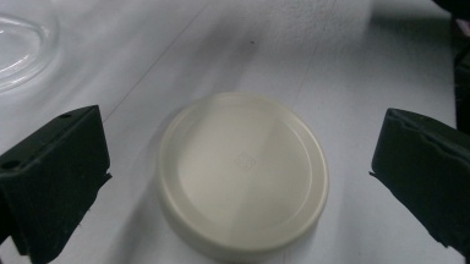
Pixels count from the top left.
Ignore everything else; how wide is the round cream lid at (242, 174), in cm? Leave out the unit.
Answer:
8.2
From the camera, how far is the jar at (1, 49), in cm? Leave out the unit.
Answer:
16.1
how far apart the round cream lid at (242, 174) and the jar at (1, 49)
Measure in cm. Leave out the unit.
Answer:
16.6
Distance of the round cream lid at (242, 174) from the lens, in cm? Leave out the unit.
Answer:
12.2
